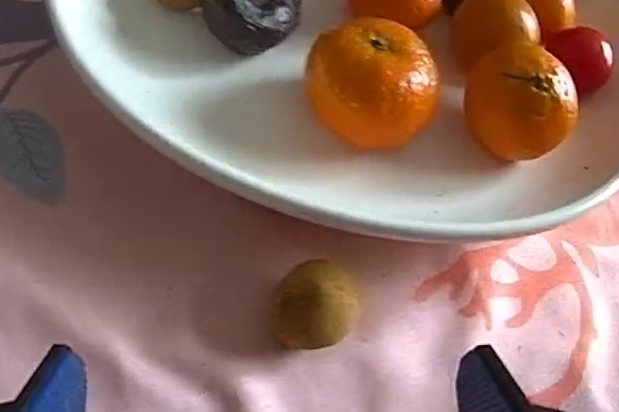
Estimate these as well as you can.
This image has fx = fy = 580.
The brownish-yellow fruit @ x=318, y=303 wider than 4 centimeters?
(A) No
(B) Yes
(A)
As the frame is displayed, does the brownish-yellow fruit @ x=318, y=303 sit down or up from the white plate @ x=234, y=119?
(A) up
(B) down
(B)
